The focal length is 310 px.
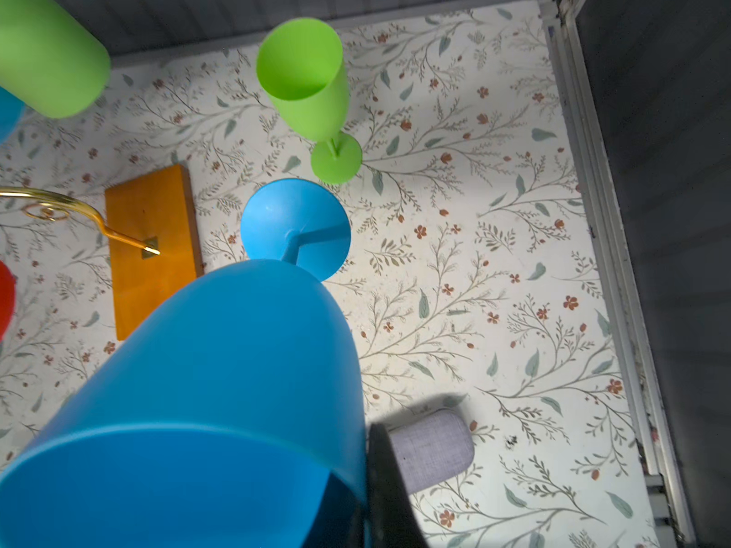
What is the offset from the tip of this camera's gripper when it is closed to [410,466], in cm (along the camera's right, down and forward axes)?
(4.8, 14.0, 23.1)

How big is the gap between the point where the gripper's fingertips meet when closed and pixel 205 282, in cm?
6.7

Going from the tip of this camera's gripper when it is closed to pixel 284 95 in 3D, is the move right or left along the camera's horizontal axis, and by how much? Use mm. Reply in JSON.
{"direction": "left", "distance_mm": 84}

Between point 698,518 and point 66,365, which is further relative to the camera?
point 66,365

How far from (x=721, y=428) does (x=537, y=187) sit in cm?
30.3

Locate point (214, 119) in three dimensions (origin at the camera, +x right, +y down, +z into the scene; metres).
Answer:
(-0.234, -0.225, 0.475)

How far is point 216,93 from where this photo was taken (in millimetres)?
483

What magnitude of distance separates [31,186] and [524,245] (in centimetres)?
74.9

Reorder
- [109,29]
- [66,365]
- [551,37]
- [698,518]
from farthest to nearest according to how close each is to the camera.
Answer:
[109,29], [551,37], [66,365], [698,518]

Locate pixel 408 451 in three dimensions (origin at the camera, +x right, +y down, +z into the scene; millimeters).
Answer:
(46, 176, 329)

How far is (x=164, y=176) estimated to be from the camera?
44.2 centimetres

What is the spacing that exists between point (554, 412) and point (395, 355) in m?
0.19

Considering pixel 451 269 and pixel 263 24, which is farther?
pixel 263 24

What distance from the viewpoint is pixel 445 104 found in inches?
17.13

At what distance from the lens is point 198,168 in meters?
0.46

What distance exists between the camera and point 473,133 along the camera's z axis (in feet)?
1.39

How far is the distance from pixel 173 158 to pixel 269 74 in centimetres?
26.4

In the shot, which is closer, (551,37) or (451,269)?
(451,269)

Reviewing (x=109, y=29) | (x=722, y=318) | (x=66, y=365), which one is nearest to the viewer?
(x=722, y=318)

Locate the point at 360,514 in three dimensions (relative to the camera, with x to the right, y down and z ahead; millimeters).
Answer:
(-1, 46, 64)

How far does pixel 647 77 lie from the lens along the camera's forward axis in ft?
1.20

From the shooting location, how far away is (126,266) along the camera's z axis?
1.389ft

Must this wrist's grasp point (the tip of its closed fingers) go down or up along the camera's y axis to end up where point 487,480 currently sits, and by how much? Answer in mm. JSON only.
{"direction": "down", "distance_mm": 168}

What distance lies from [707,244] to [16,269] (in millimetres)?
892

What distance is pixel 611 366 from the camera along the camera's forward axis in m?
0.35

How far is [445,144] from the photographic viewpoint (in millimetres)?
425

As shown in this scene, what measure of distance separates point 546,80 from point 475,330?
0.34 meters
